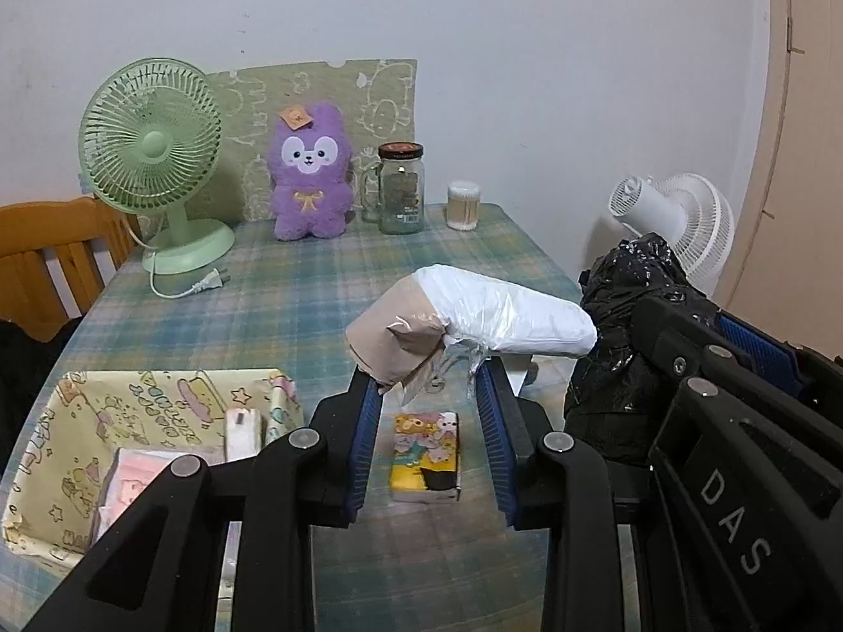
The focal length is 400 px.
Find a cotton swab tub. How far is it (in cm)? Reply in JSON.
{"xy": [464, 204], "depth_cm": 65.2}
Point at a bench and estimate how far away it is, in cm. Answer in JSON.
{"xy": [306, 295], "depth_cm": 49.3}
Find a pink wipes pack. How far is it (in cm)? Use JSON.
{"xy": [129, 484], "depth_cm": 19.1}
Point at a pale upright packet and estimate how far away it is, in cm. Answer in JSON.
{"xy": [244, 433], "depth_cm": 21.5}
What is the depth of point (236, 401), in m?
0.241
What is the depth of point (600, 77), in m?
0.715
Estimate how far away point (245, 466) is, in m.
0.073
